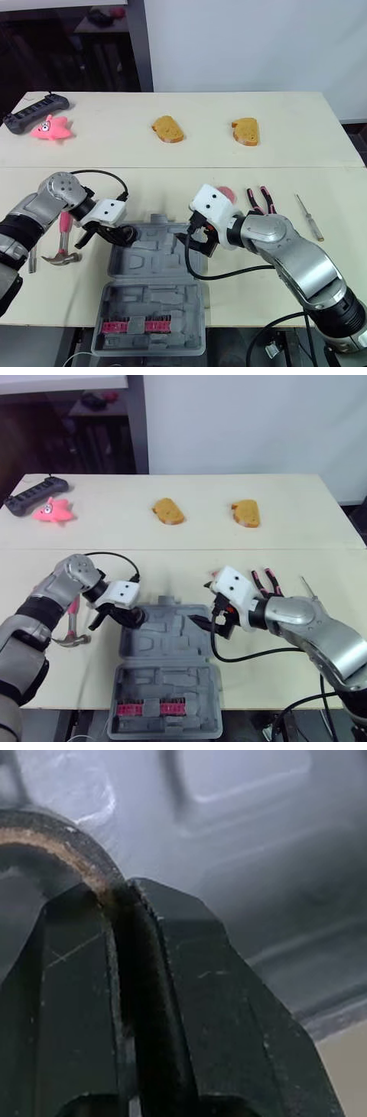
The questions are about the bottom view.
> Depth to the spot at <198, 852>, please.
11.5 cm, roughly.
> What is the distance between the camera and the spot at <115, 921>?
Maybe 9.5 cm.
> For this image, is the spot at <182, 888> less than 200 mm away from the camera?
Yes.
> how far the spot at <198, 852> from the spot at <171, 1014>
I get 5.0 cm.
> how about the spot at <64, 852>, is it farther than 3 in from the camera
Yes.
